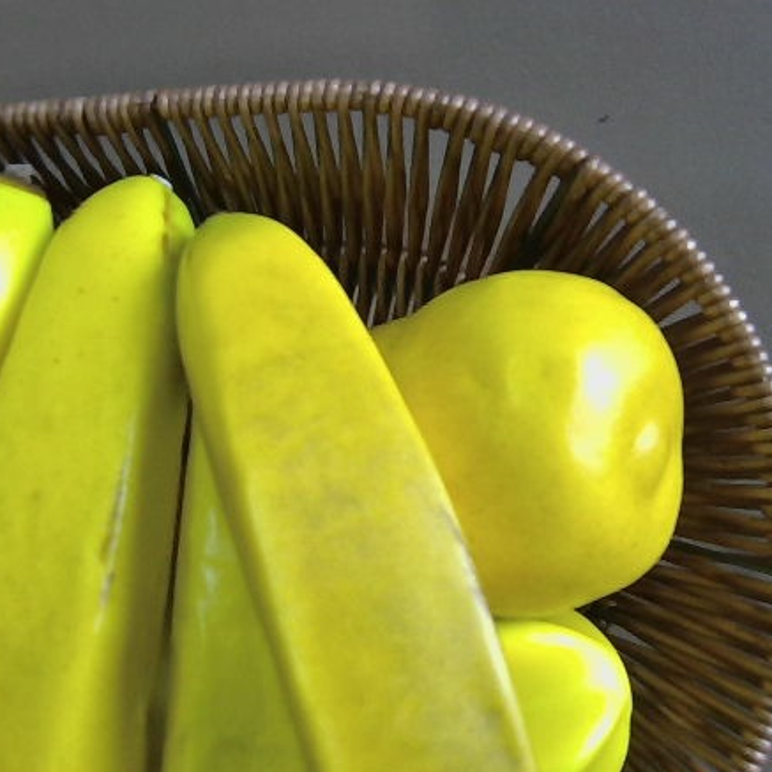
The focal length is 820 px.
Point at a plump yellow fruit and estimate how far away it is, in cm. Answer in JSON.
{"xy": [537, 380], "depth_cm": 15.9}
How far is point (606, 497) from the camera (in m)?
0.16
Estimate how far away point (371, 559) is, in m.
0.14
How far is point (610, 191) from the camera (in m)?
0.18
